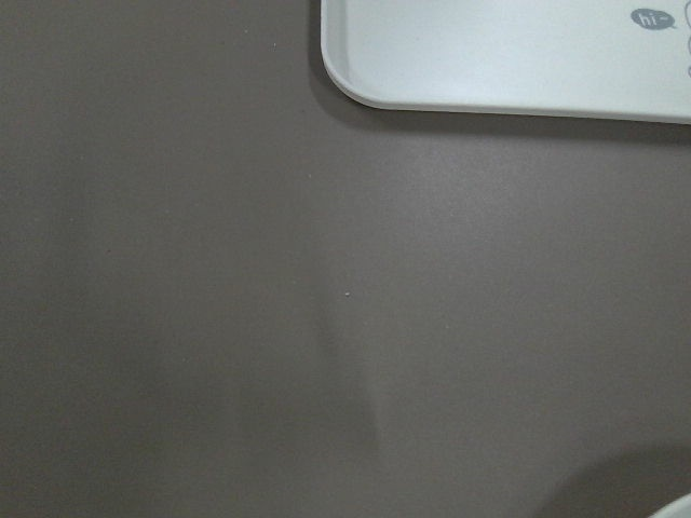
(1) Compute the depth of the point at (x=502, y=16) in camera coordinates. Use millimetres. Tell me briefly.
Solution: Looks like 280 millimeters.
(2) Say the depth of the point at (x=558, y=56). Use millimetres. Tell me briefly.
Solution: It's roughly 276 millimeters from the lens.
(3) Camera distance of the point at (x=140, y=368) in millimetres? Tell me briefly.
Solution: Roughly 210 millimeters from the viewpoint.
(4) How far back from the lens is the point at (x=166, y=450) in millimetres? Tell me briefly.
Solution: 201 millimeters or so.
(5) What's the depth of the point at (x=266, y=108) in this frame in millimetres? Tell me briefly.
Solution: It's 253 millimeters away.
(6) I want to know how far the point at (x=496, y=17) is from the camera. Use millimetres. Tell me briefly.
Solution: Somewhere near 279 millimeters.
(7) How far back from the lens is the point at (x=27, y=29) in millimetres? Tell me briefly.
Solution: 253 millimeters, roughly.
